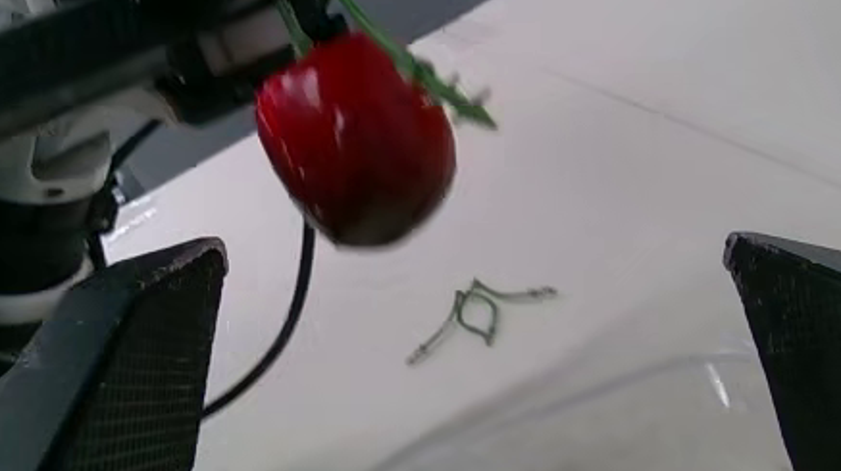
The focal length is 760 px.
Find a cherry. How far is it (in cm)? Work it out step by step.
Position in the image: (353, 150)
Endpoints: (294, 63), (422, 222)
Apparent span = sqrt((422 - 294)^2 + (222 - 63)^2) = 204 px
Real span ≈ 2.9 cm
Distance = focal length * real span / apparent span = 760 * 2.9 / 204 = 10.8 cm
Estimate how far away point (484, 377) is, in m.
0.346
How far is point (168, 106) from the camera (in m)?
0.144
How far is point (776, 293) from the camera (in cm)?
9.1
